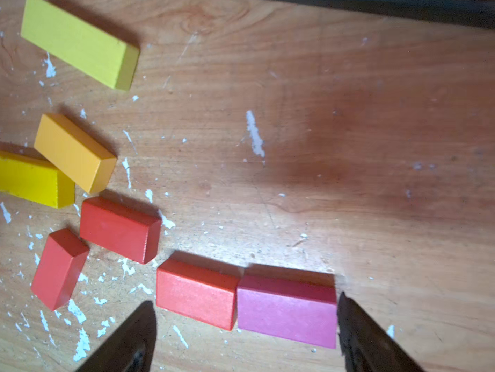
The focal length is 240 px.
The approach depth from the fingertips to the red-orange block near (64, 254) is about 8 centimeters.
Per the wrist feed, pointing the jaws at the bright yellow block near (101, 55) needs a move up.
To be in line with the bright yellow block near (101, 55), the fingertips should slide 10 centimeters to the left.
Compared with the fingertips, the red-orange block near (64, 254) sits off to the side by 15 centimeters to the left.
